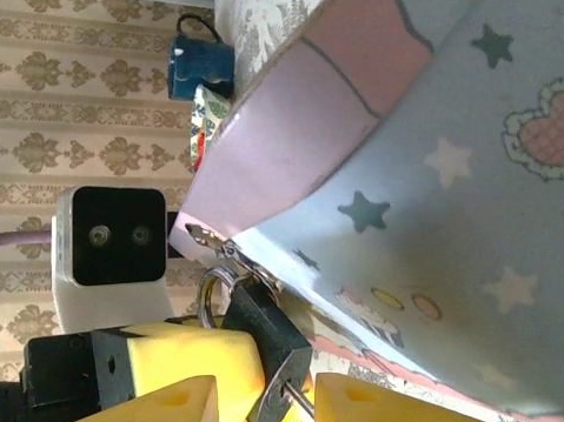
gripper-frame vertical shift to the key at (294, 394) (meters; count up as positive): -0.02
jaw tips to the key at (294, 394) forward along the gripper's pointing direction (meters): 0.02
